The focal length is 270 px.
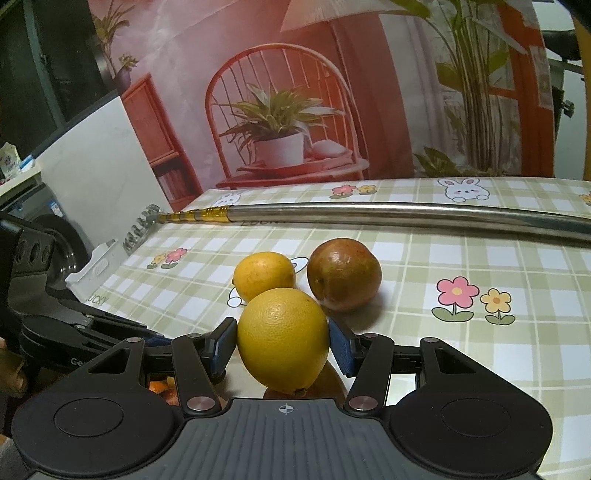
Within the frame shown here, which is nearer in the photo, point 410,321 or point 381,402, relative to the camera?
point 381,402

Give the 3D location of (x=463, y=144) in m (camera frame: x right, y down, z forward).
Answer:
(0.412, -0.263, 0.500)

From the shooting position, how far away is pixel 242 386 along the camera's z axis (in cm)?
21.0

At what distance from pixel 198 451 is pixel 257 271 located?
220mm

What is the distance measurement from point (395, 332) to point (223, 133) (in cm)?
71.6

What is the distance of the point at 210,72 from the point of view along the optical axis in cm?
60.6

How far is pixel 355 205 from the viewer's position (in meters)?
0.34

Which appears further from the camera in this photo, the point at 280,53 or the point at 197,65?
the point at 197,65

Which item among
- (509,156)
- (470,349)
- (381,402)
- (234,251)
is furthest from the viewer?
(509,156)

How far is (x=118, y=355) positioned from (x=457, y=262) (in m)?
0.29

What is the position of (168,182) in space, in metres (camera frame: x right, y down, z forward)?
(-0.423, -0.276, 0.919)

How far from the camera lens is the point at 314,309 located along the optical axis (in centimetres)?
13.5

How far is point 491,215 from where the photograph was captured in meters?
0.24

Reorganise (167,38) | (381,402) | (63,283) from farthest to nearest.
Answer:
(63,283) → (167,38) → (381,402)

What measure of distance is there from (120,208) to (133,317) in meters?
1.24

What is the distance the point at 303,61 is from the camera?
1.709ft

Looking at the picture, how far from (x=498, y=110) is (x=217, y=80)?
702 mm

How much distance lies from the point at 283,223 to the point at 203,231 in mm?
166

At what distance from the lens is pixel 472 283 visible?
0.22 meters

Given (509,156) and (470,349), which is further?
(509,156)

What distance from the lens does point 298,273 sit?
1.040 ft

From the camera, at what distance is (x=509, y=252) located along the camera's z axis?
8.80 inches

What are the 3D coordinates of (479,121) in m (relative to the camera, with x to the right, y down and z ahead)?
(0.435, -0.306, 0.447)
